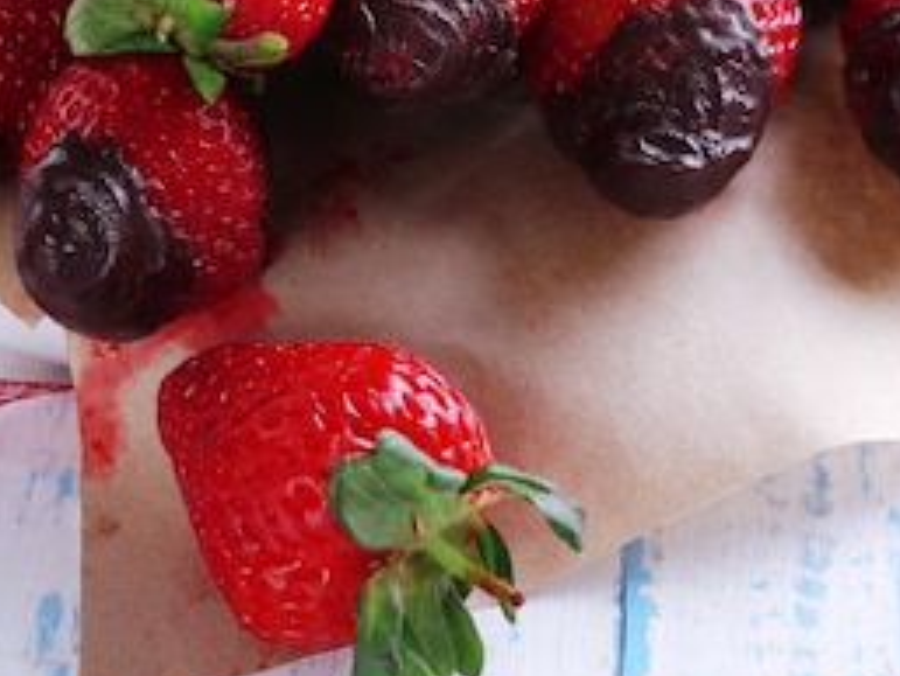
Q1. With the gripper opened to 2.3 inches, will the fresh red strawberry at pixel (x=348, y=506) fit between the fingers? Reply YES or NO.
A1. YES.

